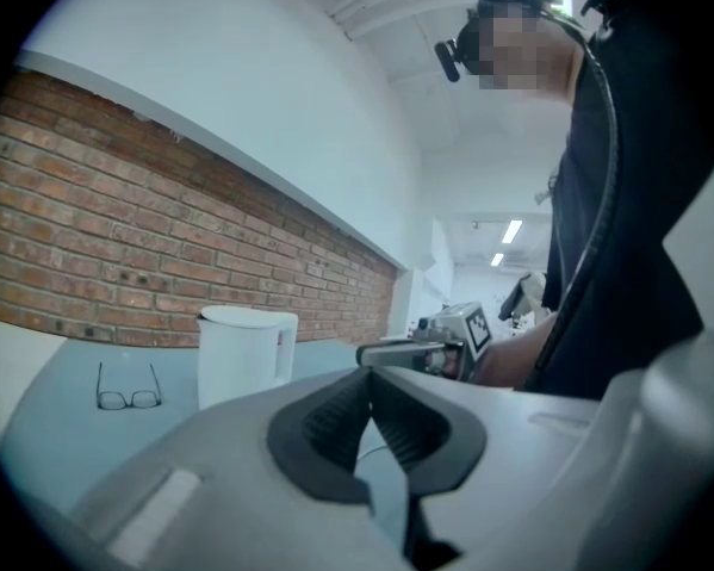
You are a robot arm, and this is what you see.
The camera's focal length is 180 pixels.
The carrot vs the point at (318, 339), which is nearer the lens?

no carrot in view

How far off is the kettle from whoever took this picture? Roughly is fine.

approximately 23 cm

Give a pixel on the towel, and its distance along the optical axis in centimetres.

towel not found

